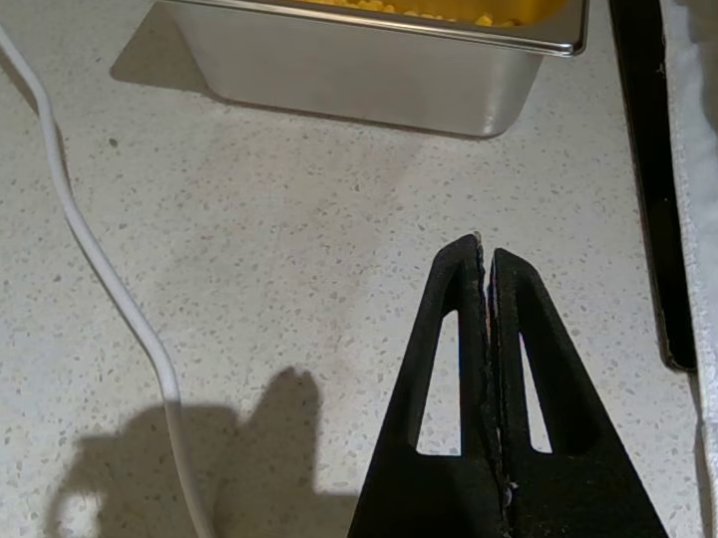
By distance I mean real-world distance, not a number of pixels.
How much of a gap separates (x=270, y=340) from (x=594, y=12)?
1.142 ft

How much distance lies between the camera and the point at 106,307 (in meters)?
0.347

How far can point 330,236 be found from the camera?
36.7 centimetres

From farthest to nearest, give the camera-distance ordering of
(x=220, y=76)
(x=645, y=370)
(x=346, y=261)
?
(x=220, y=76) → (x=346, y=261) → (x=645, y=370)

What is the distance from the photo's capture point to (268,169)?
1.305ft

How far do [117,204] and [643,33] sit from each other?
0.377m

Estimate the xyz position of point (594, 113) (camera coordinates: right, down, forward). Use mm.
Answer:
(155, -102, 415)

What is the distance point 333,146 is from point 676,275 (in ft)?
0.706

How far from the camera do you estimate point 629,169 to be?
0.387m

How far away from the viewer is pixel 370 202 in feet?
1.245

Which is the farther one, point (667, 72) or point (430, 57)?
point (667, 72)

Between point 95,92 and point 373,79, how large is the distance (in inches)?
7.51

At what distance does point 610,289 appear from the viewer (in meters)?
0.340

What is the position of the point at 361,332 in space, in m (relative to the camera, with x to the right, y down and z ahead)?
(0.002, 0.032, 0.332)

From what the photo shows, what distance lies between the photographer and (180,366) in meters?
0.325

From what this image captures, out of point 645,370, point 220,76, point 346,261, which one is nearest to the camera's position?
point 645,370

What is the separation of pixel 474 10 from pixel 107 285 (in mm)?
306

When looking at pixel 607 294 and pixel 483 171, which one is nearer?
pixel 607 294

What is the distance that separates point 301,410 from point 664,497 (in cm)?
17.1

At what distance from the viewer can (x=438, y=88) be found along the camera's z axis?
1.220ft

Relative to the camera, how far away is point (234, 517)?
282 millimetres

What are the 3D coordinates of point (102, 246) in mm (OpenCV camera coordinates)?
(-140, -12, 370)

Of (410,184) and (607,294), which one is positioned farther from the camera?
(410,184)
